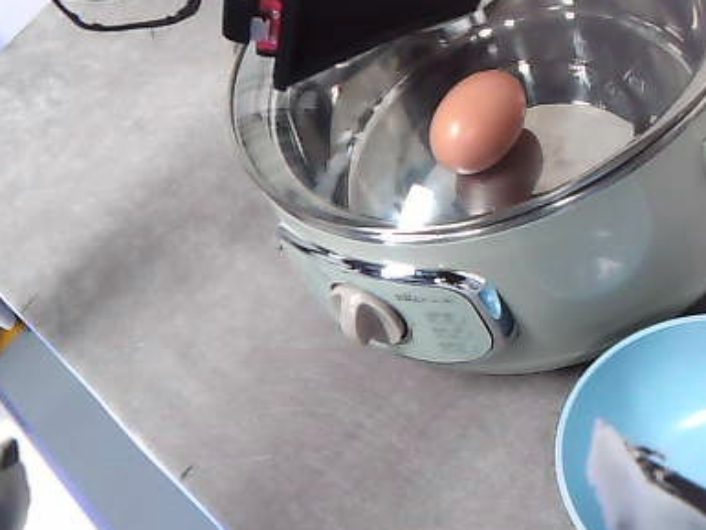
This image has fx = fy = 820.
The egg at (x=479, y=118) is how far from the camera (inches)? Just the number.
16.5
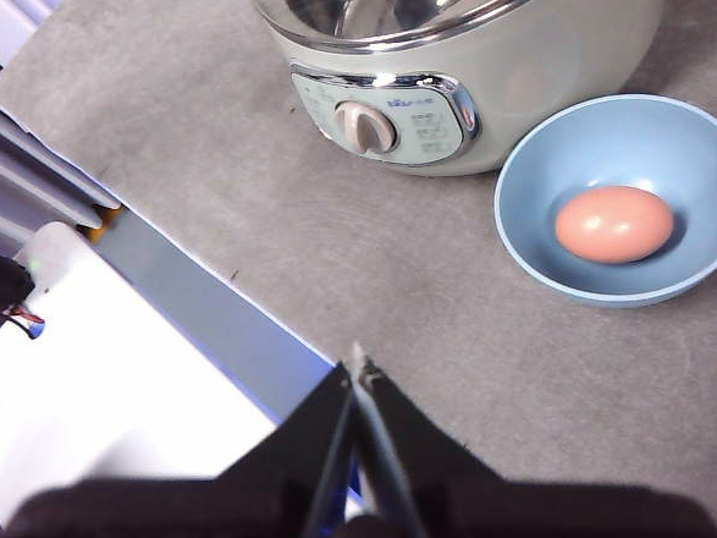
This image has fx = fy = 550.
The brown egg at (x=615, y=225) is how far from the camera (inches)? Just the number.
11.6
